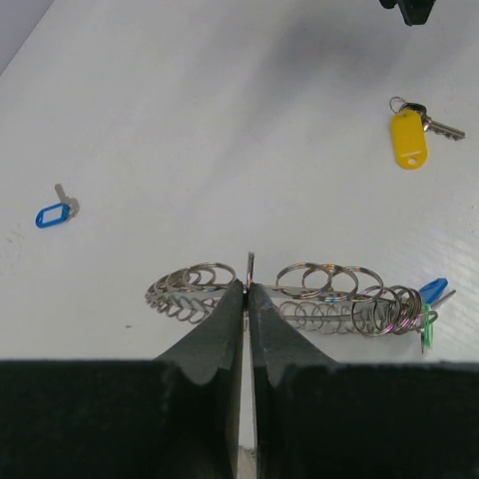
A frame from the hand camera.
Suppose the arm on whichever side of the frame is closer handles the yellow tag @ (409, 135). Is that the left-side arm?
no
Which direction, right or left, would you tug the key @ (435, 127) to get it farther from the middle of the image?
right
